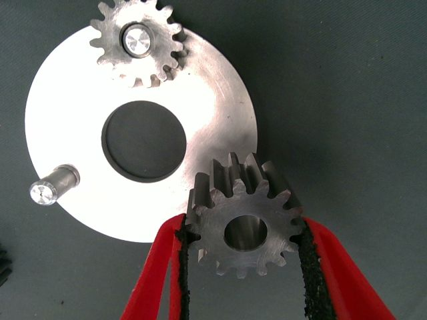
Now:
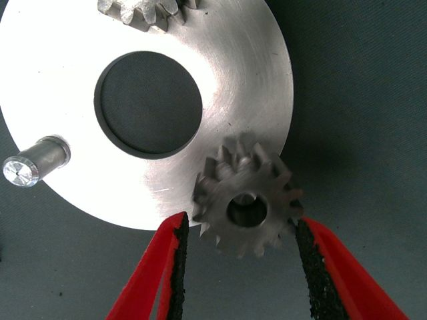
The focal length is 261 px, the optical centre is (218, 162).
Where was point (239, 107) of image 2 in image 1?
[215, 142]
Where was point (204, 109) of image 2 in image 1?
[188, 143]
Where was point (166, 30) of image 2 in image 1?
[158, 86]
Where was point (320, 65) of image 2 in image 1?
[277, 109]
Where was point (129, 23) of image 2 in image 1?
[132, 86]
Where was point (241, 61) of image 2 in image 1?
[215, 108]
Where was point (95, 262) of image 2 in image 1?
[95, 272]
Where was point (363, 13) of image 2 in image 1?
[307, 72]
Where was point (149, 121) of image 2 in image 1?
[144, 152]
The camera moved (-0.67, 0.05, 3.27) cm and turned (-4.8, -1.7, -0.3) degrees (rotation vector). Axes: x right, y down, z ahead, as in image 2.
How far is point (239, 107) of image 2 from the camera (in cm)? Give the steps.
Same point in image 1: (215, 142)
Lens distortion: small
Without the rotation = (215, 142) rotated by (4.8, 1.7, 0.3) degrees = (223, 120)
Shift in x = 223 - 239 = -16 px
Pixels from centre = 223 - 218 = 5 px
Depth = (focal length * move right - pixels from centre * move ahead) / shift = (261 * (-0.67) - 5 * 3.27) / (-16) = (-174.87 - 16.35) / (-16) = -191.22 / (-16) = 12.0 cm
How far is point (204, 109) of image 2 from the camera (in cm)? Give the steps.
Same point in image 1: (188, 143)
Lens distortion: small
Without the rotation = (188, 143) rotated by (4.8, 1.7, 0.3) degrees = (196, 121)
Shift in y = 121 - 109 = 12 px
Pixels from centre = 121 - 162 = -41 px
Depth = (focal length * move down - pixels from centre * move ahead) / shift = (261 * 0.05 - (-41) * 3.27) / 12 = (13.05 - (-134.07)) / 12 = 147.12 / 12 = 12.3 cm
